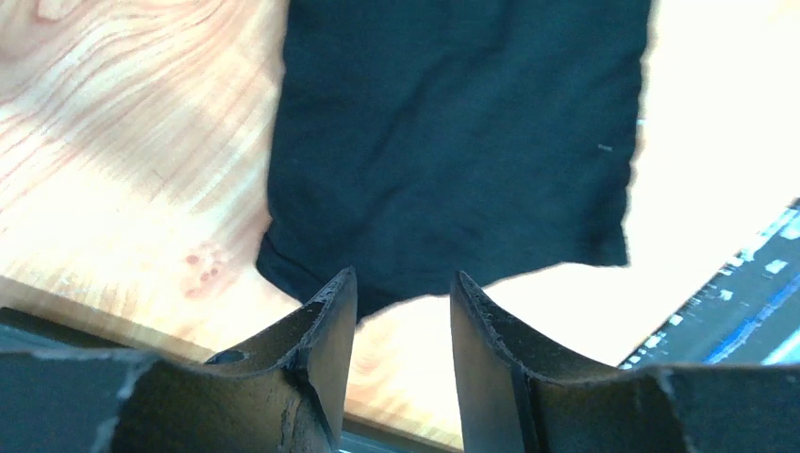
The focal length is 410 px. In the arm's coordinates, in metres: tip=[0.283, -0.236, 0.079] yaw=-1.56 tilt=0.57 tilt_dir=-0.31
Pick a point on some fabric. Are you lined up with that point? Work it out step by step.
Fabric: pixel (454, 142)
Spot straight below the gripper: (379, 222)
Offset right in the picture ≈ 0.036 m
Offset up in the picture ≈ 0.040 m
Picture right, in the arm's axes = (cos(yaw), sin(yaw)) = (cos(-1.56), sin(-1.56)) = (0.011, -1.000)
Picture up, in the arm's axes = (-sin(yaw), cos(yaw)) = (1.000, 0.011)
Move = offset right * picture right + offset up * picture up = 0.036 * (0.011, -1.000) + 0.040 * (1.000, 0.011) = (0.040, -0.036) m
Goal = tip + move = (0.283, -0.236) + (0.040, -0.036) = (0.323, -0.272) m
Distance to move = sqrt(0.040^2 + (-0.036)^2) = 0.054 m
Lined up (within 0.02 m)? 0.054 >= 0.02, so no
